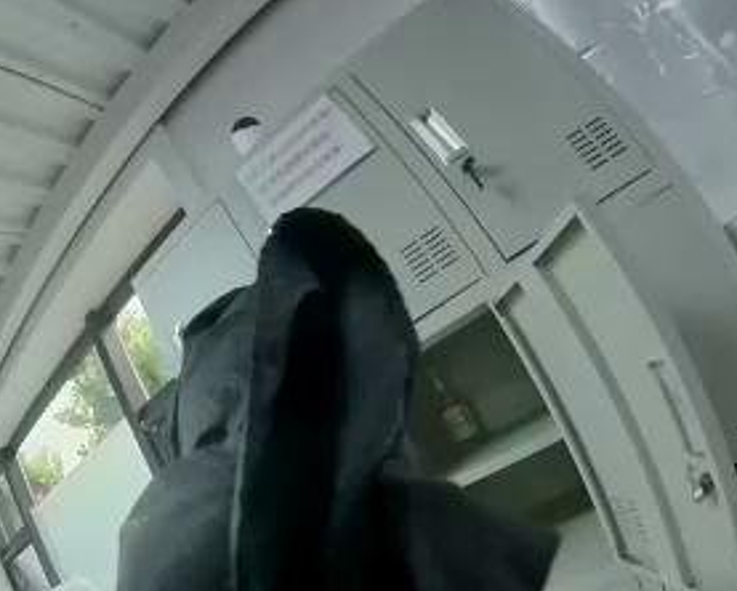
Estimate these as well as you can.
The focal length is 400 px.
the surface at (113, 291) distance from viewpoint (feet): 6.0
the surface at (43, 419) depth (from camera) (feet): 6.7
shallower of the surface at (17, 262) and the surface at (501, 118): surface at (501, 118)
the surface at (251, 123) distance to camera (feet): 2.7
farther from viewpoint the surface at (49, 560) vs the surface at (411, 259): surface at (49, 560)
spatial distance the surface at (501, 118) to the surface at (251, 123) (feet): 1.5
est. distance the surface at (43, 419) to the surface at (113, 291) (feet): 3.9
